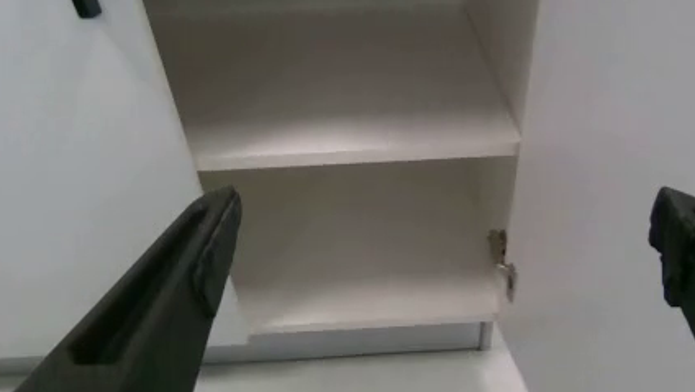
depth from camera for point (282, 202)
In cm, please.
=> 90.2 cm from the camera.
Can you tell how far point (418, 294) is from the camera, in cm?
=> Roughly 74.9 cm.
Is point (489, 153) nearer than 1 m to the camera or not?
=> yes
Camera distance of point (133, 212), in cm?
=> 65.0 cm.
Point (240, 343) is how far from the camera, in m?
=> Maybe 0.763 m.
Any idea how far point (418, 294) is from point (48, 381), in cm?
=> Close to 69.9 cm.
